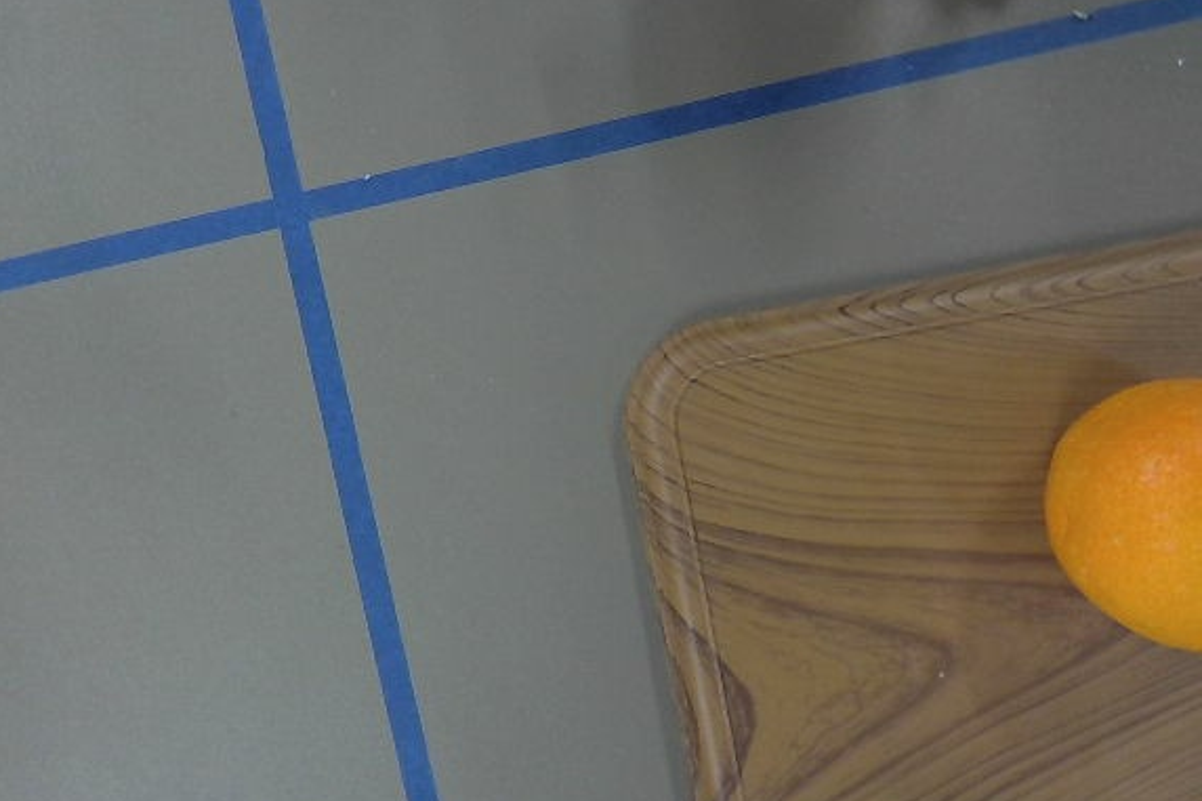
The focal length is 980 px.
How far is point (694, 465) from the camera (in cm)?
30.8
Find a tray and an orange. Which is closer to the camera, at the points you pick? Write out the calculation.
Tray: at (892, 661), depth ≈ 30.6 cm
Orange: at (1125, 476), depth ≈ 26.2 cm
Depths: 26.2 < 30.6
Closer to the camera: orange
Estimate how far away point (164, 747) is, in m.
0.324
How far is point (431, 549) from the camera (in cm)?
32.3
